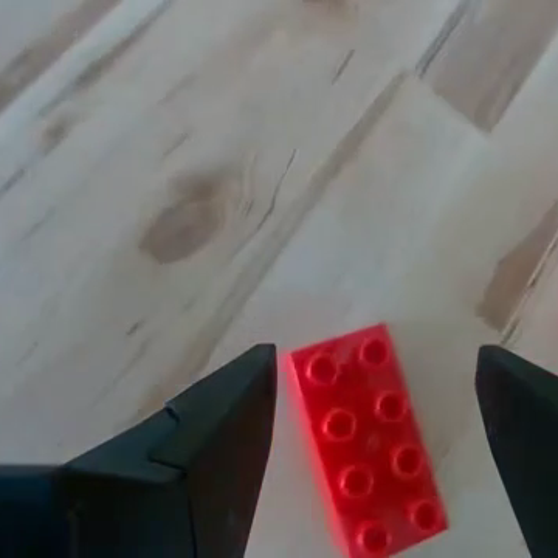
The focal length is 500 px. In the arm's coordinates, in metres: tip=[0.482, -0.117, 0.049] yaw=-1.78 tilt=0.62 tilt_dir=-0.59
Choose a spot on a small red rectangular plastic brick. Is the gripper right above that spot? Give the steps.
Small red rectangular plastic brick: at (368, 439)
Spot straight below the gripper: (343, 377)
Offset right in the picture ≈ 0.008 m
Offset up in the picture ≈ -0.018 m
Picture right, in the arm's axes = (cos(yaw), sin(yaw)) = (cos(-1.78), sin(-1.78)) = (-0.208, -0.978)
Picture up, in the arm's axes = (-sin(yaw), cos(yaw)) = (0.978, -0.208)
Move = offset right · picture right + offset up · picture up = 0.008 · (-0.208, -0.978) + (-0.018) · (0.978, -0.208) = (-0.019, -0.004) m
New position = tip + move = (0.482, -0.117) + (-0.019, -0.004) = (0.463, -0.121) m
Length of the move = √((-0.019)² + (-0.004)²) = 0.019 m
Lined up (within 0.02 m)? 0.019 < 0.02, so yes
